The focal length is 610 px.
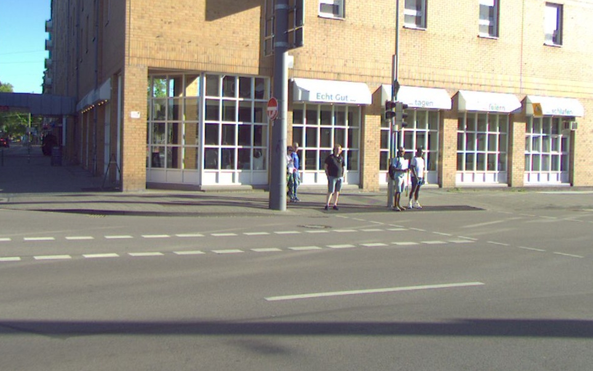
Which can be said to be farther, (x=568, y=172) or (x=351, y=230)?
(x=568, y=172)

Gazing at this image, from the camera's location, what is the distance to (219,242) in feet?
33.9

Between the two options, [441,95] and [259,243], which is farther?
[441,95]

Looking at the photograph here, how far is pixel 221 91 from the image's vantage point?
20.3 metres

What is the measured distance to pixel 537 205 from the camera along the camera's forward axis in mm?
21026

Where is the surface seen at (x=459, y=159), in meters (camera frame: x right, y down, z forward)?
(6.35, -1.03, 25.59)

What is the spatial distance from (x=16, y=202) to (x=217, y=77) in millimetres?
7867

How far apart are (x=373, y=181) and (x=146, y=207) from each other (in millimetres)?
10811

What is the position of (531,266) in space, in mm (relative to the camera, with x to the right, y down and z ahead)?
(3240, 1069, 9280)

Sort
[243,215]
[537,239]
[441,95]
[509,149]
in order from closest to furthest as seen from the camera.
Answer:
[537,239] → [243,215] → [441,95] → [509,149]

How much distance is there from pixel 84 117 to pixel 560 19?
2322cm

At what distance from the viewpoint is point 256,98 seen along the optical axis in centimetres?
2101

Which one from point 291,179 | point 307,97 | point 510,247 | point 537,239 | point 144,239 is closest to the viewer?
point 144,239

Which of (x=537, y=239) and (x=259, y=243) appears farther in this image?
(x=537, y=239)

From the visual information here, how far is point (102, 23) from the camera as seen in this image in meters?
24.2

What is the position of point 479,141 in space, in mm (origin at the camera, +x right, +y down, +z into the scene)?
(7311, -1784, 26231)

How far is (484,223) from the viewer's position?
50.1ft

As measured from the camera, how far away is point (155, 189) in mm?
19220

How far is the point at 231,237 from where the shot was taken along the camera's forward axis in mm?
10915

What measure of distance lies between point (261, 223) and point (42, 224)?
182 inches

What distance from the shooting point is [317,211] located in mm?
16759

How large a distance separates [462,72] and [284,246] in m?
17.4

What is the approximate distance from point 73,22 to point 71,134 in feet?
25.2
